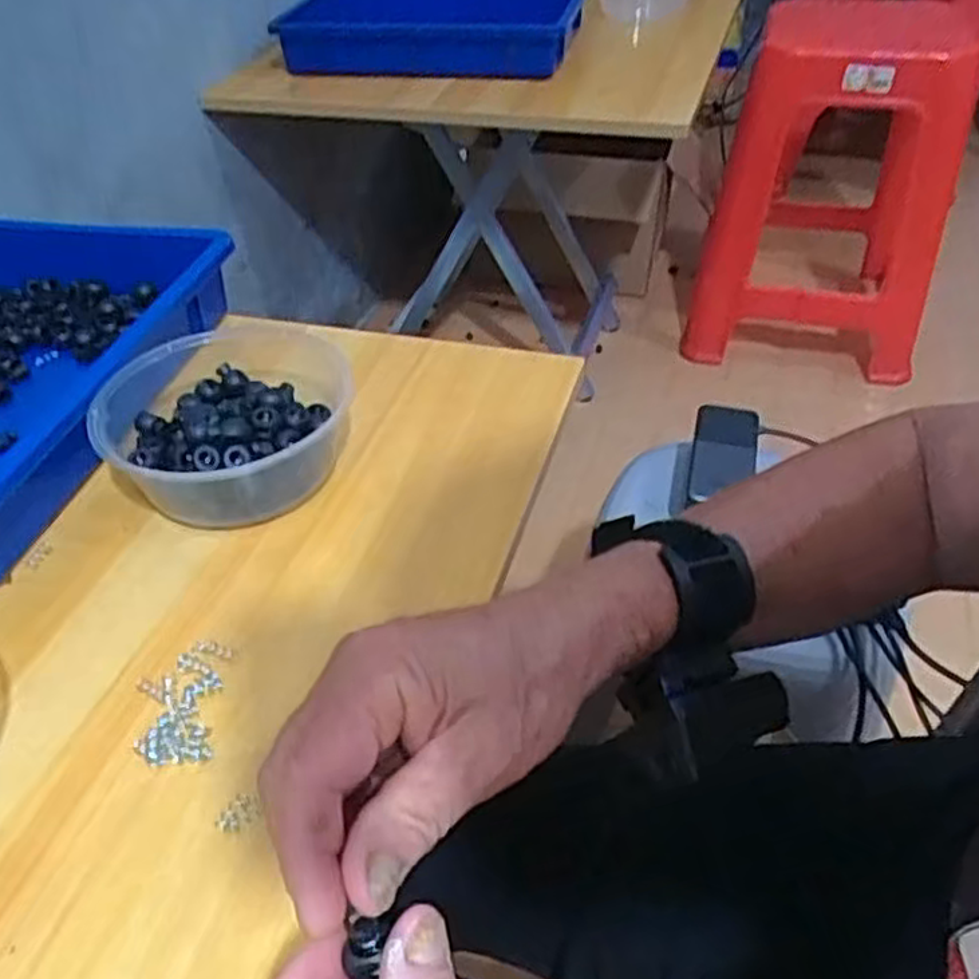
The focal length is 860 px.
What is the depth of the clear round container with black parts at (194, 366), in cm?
51.6
